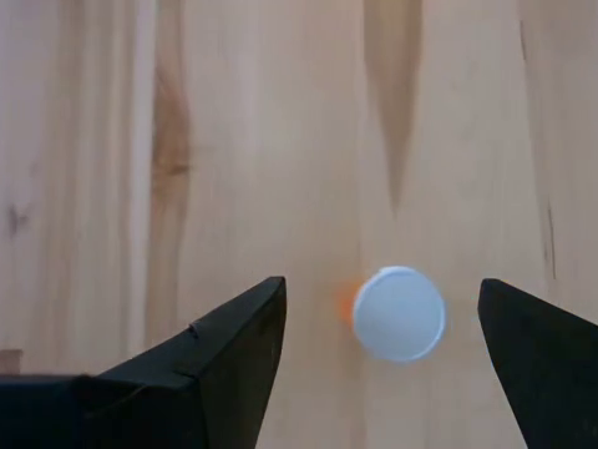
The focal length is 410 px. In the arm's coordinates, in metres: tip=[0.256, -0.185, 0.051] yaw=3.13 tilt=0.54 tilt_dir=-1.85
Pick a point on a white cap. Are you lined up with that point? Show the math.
White cap: at (398, 313)
Spot straight below the gripper: (386, 298)
Error right in the picture ≈ 0.003 m
Error up in the picture ≈ -0.004 m
Picture right, in the arm's axes = (cos(yaw), sin(yaw)) = (cos(3.13), sin(3.13)) = (-1.000, 0.012)
Picture up, in the arm's axes = (-sin(yaw), cos(yaw)) = (-0.012, -1.000)
Move = error right × picture right + error up × picture up = 0.003 × (-1.000, 0.012) + (-0.004) × (-0.012, -1.000) = (-0.003, 0.004) m
New position = tip + move = (0.256, -0.185) + (-0.003, 0.004) = (0.253, -0.181) m
Distance to move = √((-0.003)² + 0.004²) = 0.005 m
Lined up (within 0.02 m)? 0.005 < 0.02, so yes
